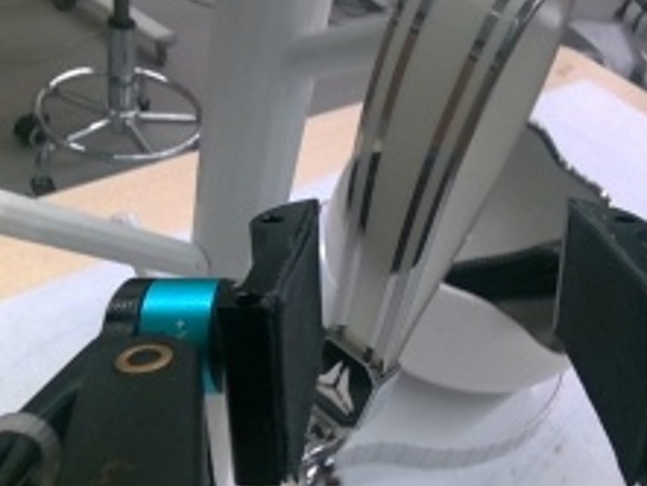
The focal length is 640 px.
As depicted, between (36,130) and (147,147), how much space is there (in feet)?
0.697

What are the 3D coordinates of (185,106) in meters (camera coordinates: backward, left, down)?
(-1.587, 0.329, -0.331)

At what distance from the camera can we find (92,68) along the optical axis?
63.57 inches

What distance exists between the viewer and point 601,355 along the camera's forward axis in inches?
3.62

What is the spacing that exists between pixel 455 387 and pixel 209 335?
0.645ft

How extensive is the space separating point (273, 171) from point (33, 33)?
178.2cm

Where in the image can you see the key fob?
(443,144)

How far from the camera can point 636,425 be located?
80 mm

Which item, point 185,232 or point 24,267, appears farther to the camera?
point 185,232

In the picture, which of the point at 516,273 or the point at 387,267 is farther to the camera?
the point at 516,273

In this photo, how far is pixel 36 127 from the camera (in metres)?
1.344

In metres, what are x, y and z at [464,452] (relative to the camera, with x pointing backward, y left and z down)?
(-0.267, -0.061, 0.090)

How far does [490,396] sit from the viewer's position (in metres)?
0.287

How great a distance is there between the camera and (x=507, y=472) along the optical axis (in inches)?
10.85

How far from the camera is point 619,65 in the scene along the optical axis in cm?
185.0

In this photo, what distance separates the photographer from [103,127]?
142.1cm

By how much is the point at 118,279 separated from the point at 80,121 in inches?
48.53

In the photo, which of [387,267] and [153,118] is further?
[153,118]
